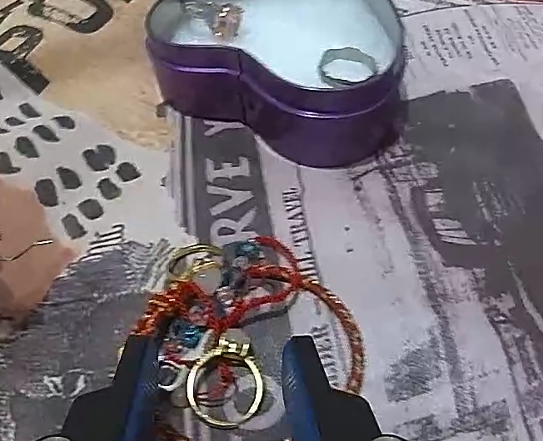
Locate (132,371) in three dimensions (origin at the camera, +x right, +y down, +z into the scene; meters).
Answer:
(-0.028, 0.031, 0.098)

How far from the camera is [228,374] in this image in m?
0.130

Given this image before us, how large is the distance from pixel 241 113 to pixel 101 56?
0.071 meters

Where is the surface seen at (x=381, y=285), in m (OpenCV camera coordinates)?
(0.031, 0.018, 0.144)

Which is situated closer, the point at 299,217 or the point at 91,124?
the point at 299,217

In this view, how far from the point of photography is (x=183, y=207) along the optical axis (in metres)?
0.168

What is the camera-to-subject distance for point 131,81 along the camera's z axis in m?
0.210

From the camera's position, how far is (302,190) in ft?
0.560

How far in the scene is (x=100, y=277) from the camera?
149 mm

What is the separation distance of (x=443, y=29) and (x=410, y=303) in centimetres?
14.7

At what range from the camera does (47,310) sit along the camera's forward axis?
139 millimetres

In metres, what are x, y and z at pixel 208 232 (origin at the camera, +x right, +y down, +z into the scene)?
(-0.020, 0.004, 0.162)

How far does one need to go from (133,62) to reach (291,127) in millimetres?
88

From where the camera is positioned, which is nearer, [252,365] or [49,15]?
[252,365]

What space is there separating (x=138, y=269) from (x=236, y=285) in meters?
0.031

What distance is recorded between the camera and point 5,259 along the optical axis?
140 mm

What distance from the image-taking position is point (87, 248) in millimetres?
156

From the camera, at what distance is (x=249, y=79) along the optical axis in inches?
6.81

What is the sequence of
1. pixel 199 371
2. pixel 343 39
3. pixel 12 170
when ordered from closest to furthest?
pixel 199 371, pixel 12 170, pixel 343 39

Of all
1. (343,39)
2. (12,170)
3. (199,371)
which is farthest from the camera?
(343,39)

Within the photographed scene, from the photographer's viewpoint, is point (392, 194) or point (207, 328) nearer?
point (207, 328)

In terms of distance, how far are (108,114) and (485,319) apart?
0.157m

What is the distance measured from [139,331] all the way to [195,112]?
9.6cm
